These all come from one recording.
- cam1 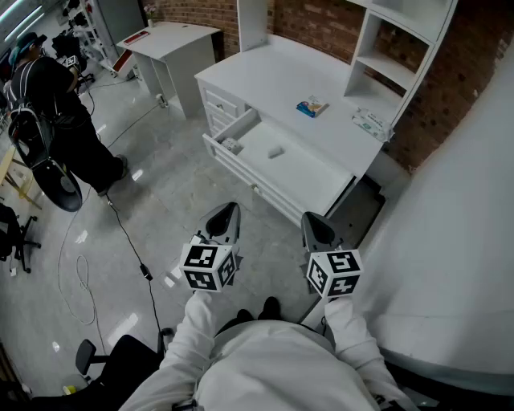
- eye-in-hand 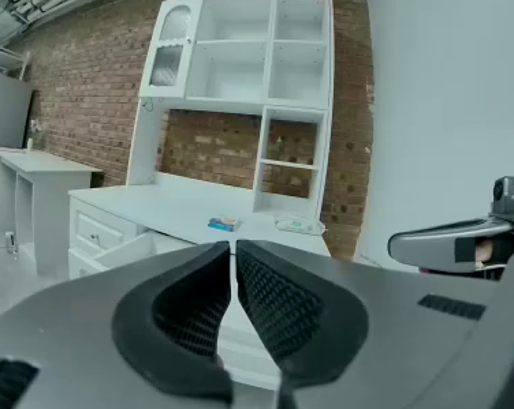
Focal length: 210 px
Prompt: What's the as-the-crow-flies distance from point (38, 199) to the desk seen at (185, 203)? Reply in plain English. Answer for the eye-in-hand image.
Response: approx 96.9cm

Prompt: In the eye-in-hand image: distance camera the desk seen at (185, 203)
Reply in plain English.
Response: The depth is 91.8cm.

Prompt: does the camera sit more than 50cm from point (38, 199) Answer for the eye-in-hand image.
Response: Yes.

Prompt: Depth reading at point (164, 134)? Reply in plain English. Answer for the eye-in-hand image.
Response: Close to 122.2cm.

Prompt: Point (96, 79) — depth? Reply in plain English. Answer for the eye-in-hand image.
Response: About 120.5cm from the camera.

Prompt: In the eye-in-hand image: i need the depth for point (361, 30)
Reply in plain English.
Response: I'd estimate 94.9cm.

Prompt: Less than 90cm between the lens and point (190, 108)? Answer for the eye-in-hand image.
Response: No.

